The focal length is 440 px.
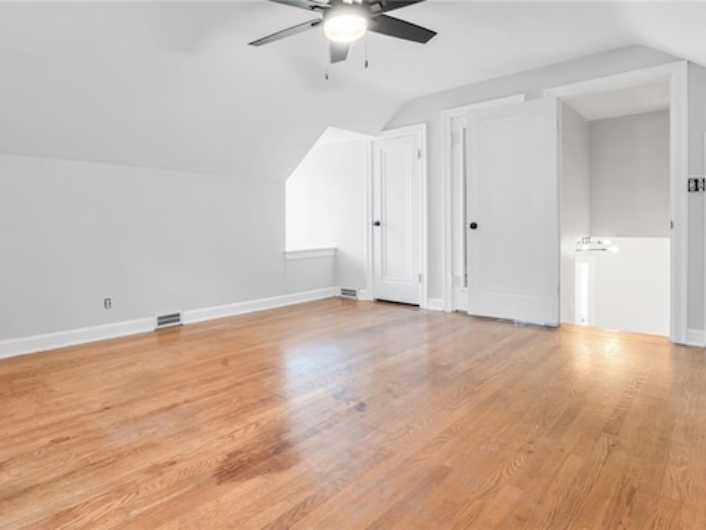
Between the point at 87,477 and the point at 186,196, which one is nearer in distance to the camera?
the point at 87,477

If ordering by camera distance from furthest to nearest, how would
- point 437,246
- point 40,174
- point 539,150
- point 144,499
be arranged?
point 437,246, point 539,150, point 40,174, point 144,499

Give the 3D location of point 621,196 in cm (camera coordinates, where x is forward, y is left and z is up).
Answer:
(613, -350, 90)

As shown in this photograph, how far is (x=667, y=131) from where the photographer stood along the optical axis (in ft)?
19.2

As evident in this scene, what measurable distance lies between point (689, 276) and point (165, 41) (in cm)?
458

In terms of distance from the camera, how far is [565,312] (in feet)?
17.6

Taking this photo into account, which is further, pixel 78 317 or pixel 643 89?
pixel 643 89

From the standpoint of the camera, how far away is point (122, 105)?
3621 mm

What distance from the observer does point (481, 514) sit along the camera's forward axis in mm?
1592

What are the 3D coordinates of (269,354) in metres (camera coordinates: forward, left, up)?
(3.57, 0.68, -0.72)

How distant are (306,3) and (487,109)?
111 inches

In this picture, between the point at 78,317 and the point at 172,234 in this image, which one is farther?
the point at 172,234

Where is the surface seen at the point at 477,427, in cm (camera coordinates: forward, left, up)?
(228, -61, -81)

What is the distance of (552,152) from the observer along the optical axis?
4.46 m

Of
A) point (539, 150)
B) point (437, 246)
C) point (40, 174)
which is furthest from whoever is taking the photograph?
point (437, 246)

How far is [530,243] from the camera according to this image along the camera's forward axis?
4.61m

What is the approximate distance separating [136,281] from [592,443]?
156 inches

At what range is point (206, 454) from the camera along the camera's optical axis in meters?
1.96

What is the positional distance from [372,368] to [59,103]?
10.3 feet

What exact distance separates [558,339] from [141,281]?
3.98 m

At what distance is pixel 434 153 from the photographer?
5.32m

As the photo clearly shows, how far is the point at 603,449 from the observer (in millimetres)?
2085

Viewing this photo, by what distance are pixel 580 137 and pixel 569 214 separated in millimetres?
1193
